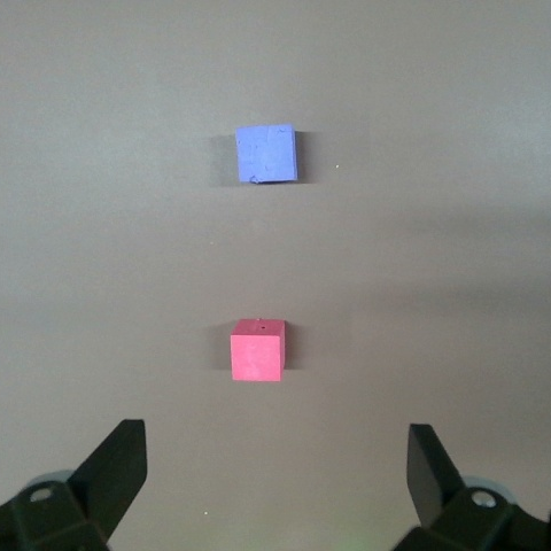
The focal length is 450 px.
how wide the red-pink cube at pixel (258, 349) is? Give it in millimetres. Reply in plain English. About 66mm.
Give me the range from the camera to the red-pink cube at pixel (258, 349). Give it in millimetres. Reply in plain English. Depth: 532mm.
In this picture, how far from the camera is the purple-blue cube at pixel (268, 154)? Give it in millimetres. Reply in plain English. Roughly 480mm.
